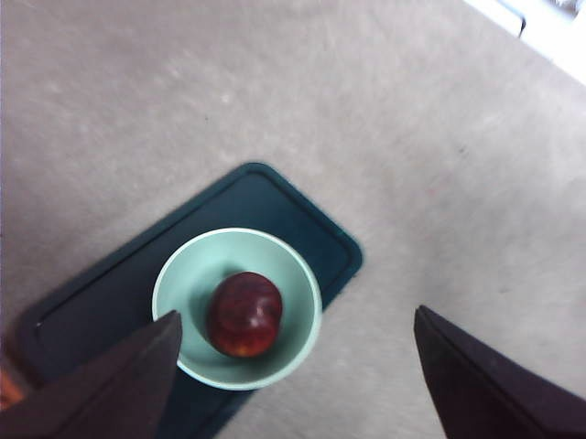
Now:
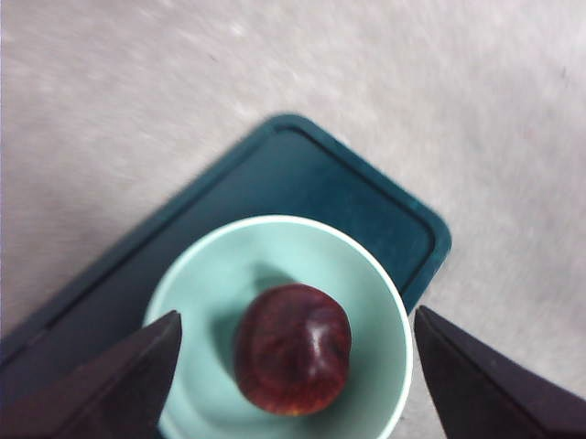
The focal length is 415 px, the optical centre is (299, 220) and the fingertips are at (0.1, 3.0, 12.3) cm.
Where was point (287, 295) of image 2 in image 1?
[243, 277]
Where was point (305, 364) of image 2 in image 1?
[250, 318]
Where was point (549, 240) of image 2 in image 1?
[434, 267]
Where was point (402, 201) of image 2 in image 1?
[332, 230]
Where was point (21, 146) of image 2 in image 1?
[64, 170]
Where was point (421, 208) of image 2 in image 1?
[345, 236]
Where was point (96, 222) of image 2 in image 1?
[115, 226]
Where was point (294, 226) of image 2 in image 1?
[251, 235]
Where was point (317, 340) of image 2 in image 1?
[259, 304]
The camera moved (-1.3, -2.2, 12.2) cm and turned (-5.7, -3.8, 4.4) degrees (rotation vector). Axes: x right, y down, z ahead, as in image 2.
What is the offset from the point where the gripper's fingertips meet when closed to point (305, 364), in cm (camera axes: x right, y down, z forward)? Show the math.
In image 1: (250, 318)
Lens distortion: small
Corrected for the turn = (250, 318) rotated by (5.7, 3.8, -4.4) degrees = (284, 277)
Shift in y = 277 - 364 = -87 px
Pixels from centre = 277 - 220 = 57 px
Depth = (focal length * move down - pixels from centre * move ahead) / shift = (415 * (-2.2) - 57 * 12.2) / (-87) = (-913 - 695.4) / (-87) = -1608.4 / (-87) = 18.5 cm
Right of the camera = (x - centre x) * depth / focal length = (305 - 299) * 18.5 / 415 = 0.3 cm
Down from the camera = (y - centre y) * depth / focal length = (364 - 220) * 18.5 / 415 = 6.4 cm
From the fingertips = (right, down, depth) - fingertips = (0.3, 6.4, 18.5) - (0.1, 3.0, 12.3) = (0.2, 3.4, 6.2) cm
Between the fingers? no
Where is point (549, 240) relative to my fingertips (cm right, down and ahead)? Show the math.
In image 1: (434, 267)
Lens distortion: small
Corrected for the turn = (434, 267) rotated by (5.7, 3.8, -4.4) degrees = (466, 214)
Shift in x = 466 - 549 = -83 px
Pixels from centre = 466 - 299 = 167 px
Depth = (focal length * move right - pixels from centre * move ahead) / shift = (415 * (-1.3) - 167 * 12.2) / (-83) = (-539.5 - 2037.4) / (-83) = -2576.9 / (-83) = 31.0 cm
Right of the camera ≈ 18.5 cm
Down from the camera ≈ 1.6 cm
From the fingertips = (right, down, depth) - fingertips = (18.5, 1.6, 31.0) - (0.1, 3.0, 12.3) = (18.4, -1.4, 18.7) cm
Between the fingers? no
